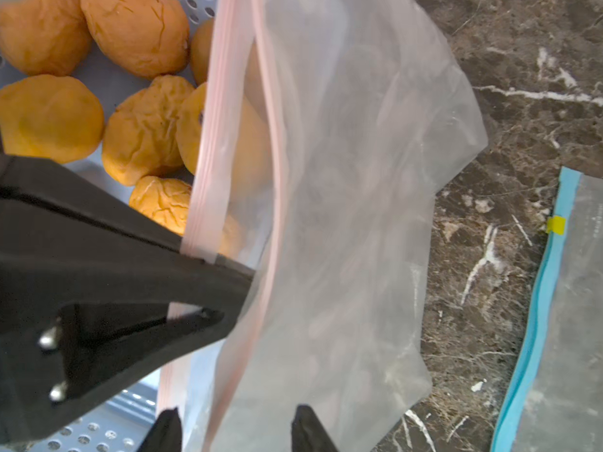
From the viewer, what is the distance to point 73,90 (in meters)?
0.204

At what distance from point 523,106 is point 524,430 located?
0.264 metres

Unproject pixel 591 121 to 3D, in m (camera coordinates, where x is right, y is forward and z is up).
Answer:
(0.249, 0.352, 0.085)

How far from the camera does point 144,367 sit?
3.73 inches

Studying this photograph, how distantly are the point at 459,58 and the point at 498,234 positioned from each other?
14.9cm

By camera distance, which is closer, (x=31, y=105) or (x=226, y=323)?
(x=226, y=323)

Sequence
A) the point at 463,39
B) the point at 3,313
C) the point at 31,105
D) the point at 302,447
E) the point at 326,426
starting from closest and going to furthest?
the point at 3,313, the point at 302,447, the point at 31,105, the point at 326,426, the point at 463,39

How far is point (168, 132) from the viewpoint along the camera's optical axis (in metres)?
0.222

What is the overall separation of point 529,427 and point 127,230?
375mm

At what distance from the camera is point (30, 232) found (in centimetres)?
6.1

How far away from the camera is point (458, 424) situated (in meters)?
0.310

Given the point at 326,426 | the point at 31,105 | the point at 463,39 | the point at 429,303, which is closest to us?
the point at 31,105

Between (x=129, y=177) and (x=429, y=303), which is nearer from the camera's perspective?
(x=129, y=177)

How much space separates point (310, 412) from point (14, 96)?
256 millimetres

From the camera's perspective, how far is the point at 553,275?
0.330 m

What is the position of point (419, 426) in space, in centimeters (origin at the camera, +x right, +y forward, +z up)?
(9.8, 30.3, -16.3)

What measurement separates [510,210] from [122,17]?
1.138ft

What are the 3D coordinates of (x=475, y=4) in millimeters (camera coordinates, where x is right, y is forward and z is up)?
(148, 336, 183)

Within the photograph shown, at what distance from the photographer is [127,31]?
8.40 inches

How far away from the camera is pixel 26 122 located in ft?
0.627

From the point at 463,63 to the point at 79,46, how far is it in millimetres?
327

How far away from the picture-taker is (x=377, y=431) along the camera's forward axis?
0.959 feet

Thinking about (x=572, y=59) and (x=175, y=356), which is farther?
(x=572, y=59)
